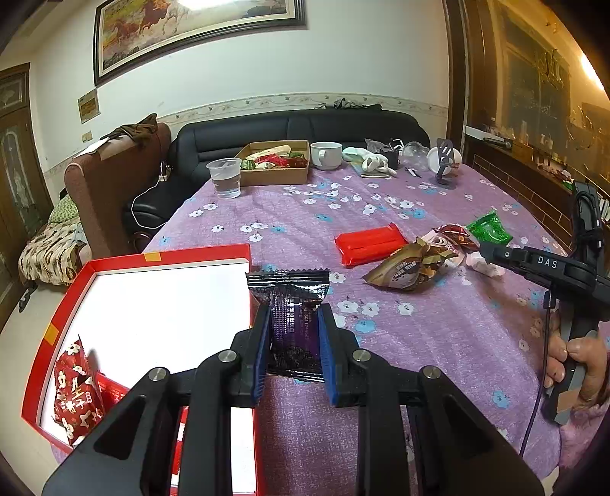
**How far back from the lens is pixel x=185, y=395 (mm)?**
The camera is 61 millimeters from pixel x=185, y=395.

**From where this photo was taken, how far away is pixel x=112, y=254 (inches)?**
Roughly 41.8 inches from the viewpoint.

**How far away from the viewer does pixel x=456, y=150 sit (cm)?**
Its depth is about 54.8 centimeters.

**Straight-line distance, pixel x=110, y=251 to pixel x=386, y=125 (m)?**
They're about 1.938 meters apart.

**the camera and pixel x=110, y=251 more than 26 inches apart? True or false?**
True

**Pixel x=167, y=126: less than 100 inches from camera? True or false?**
True

